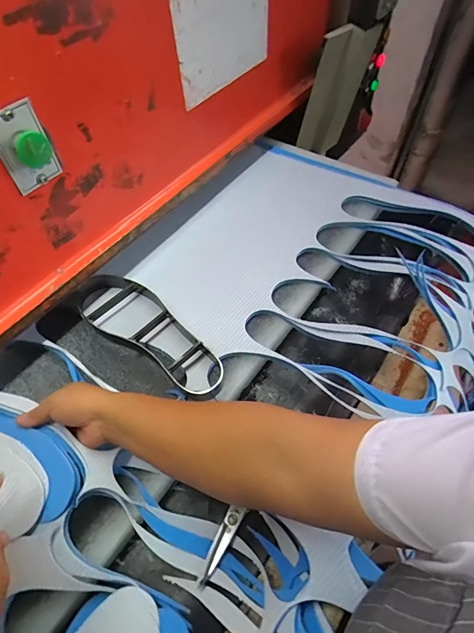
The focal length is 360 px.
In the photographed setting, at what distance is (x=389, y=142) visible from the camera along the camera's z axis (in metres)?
1.55

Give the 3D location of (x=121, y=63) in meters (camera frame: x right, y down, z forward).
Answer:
(-0.147, -0.322, 0.465)

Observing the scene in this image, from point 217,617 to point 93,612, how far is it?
130 mm

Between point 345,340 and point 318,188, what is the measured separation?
1.172 feet

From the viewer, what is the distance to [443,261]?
1.971 feet

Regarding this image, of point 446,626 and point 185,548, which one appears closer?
point 446,626

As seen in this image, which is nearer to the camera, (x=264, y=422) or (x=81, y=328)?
(x=264, y=422)

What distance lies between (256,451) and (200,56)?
0.58 meters

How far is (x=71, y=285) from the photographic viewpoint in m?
0.54

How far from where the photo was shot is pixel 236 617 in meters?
0.37

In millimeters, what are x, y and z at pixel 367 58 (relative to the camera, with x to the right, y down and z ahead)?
(291, -576, 815)

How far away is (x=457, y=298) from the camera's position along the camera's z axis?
0.53m

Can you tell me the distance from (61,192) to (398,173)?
1696mm

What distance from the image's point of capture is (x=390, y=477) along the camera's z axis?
0.24m

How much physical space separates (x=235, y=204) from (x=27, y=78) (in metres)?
0.41

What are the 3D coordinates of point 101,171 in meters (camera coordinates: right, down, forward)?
(-0.193, -0.206, 0.521)

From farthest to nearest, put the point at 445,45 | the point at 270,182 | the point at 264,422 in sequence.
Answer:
the point at 445,45, the point at 270,182, the point at 264,422

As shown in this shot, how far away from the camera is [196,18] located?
527 mm

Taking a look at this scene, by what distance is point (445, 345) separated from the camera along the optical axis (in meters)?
0.50

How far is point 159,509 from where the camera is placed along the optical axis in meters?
0.43

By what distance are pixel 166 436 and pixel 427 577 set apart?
24.4cm

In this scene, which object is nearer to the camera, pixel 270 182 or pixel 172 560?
pixel 172 560

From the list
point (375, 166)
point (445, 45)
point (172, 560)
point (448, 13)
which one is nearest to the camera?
point (172, 560)
